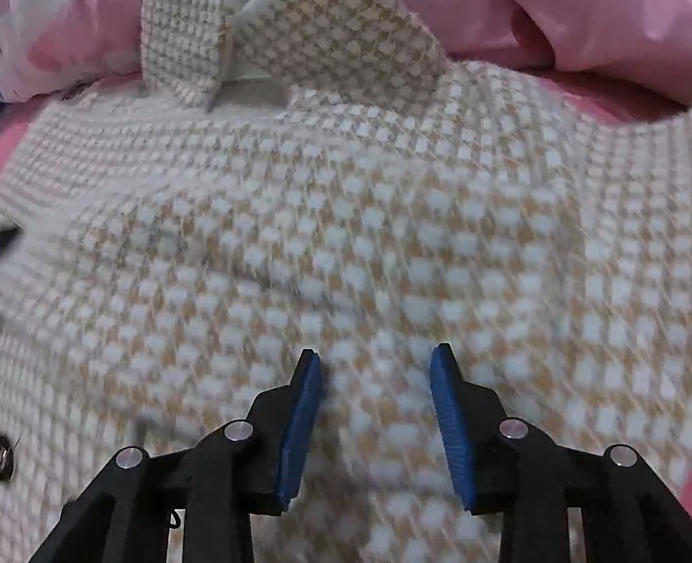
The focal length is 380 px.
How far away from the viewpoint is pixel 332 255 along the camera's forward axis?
0.445ft

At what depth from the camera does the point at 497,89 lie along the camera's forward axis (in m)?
0.17

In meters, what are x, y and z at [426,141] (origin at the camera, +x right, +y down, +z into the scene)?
(0.039, -0.069, 0.174)

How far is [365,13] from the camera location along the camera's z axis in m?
0.17

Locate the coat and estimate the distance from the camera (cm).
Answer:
(379, 233), 13.7 cm

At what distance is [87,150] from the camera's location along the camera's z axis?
0.758 ft

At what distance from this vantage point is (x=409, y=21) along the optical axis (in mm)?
172

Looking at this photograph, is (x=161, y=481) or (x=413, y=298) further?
(x=413, y=298)

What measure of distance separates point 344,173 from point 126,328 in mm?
110

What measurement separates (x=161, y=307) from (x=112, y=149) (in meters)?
0.17

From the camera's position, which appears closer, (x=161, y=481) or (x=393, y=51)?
(x=161, y=481)

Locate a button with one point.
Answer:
(2, 456)

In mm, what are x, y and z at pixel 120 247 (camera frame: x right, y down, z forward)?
(-99, -14, 143)

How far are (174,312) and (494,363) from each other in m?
0.11

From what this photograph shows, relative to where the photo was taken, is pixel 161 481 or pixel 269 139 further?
pixel 269 139

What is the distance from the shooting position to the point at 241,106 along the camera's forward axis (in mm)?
217

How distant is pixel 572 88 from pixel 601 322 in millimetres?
181

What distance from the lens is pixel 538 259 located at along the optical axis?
0.12 meters

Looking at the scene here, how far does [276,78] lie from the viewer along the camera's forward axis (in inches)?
8.46
